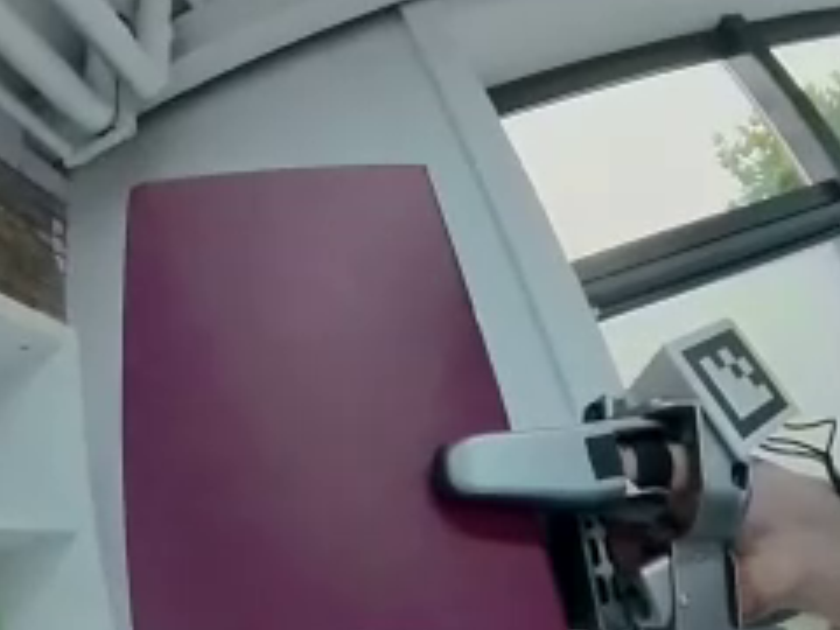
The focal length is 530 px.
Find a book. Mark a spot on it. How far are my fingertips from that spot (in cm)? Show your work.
Where the fingertips would meet: pixel (427, 618), depth: about 11.0 cm
Book: pixel (299, 421), depth: about 20.8 cm
Forward = object depth - fingertip depth = 20.8 - 11.0 = 9.8 cm
Right of the fingertips: about -4.5 cm
Down from the fingertips: about -3.5 cm
Straight-line distance = sqrt(forward^2 + right^2 + down^2) = sqrt(9.8^2 + (-4.5)^2 + (-3.5)^2) = 11.3 cm
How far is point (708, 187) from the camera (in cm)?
135.3
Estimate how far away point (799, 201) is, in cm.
122.9
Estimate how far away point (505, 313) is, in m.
1.021
